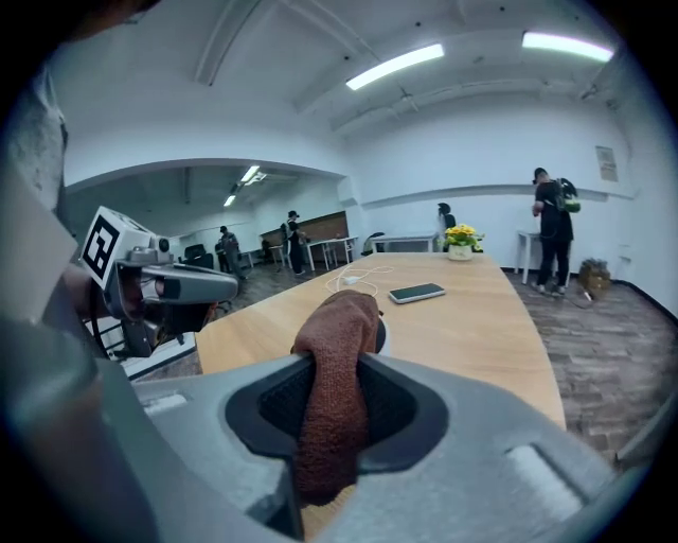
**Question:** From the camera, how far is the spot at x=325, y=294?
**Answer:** 558 millimetres.

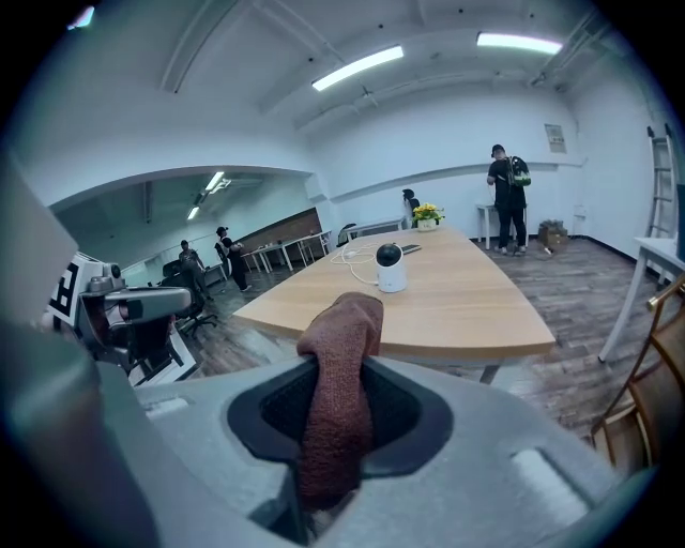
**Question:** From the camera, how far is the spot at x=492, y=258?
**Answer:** 1846 millimetres.

